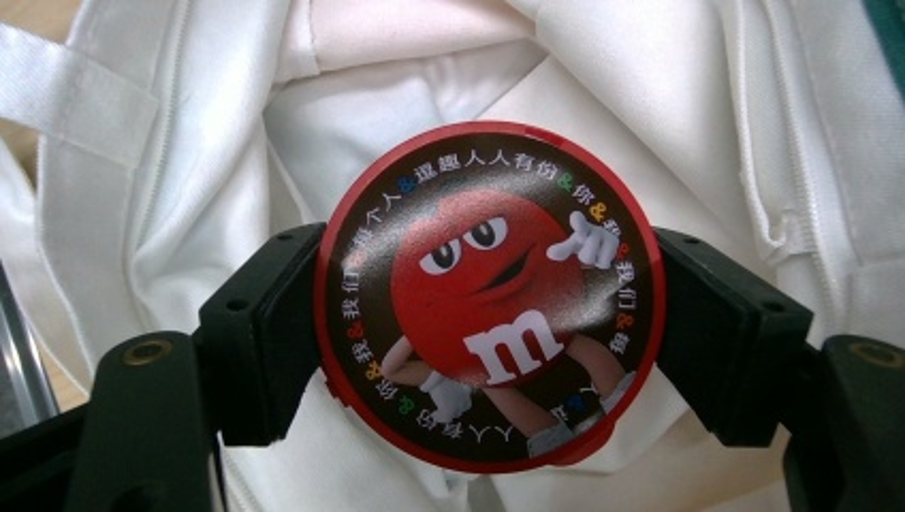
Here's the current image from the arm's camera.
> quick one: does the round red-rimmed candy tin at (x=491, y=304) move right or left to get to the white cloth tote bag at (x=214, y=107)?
Left.
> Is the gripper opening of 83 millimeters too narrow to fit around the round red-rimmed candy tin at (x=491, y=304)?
No.
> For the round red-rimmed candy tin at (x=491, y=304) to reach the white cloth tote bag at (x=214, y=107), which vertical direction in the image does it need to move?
Up.
